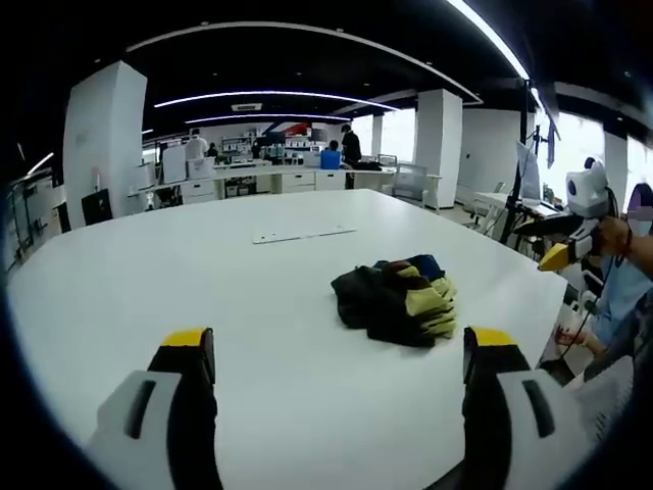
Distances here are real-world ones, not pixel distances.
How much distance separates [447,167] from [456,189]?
3.448 feet

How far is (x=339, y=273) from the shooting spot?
41.4 cm

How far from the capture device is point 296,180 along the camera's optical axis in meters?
2.350

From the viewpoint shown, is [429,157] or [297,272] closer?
[297,272]

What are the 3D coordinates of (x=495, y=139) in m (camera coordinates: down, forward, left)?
(-2.289, 3.511, -3.622)

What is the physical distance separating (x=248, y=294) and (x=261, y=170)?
2.524m

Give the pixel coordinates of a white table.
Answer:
[153, 296]

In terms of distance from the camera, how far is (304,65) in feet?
9.860

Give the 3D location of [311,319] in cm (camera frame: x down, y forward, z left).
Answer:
(11.3, 29.4, 3.5)

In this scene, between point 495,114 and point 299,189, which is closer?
point 299,189

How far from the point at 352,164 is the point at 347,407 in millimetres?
2936

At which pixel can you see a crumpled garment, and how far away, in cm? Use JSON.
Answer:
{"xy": [396, 298], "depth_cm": 26.9}

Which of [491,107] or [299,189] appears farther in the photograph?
[491,107]

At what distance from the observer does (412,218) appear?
778mm

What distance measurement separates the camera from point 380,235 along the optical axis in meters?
0.612

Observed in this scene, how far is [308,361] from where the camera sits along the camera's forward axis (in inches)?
8.81

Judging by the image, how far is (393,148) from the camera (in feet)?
18.329

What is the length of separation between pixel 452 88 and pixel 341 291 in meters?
5.070

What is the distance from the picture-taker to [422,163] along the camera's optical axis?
4.259 m
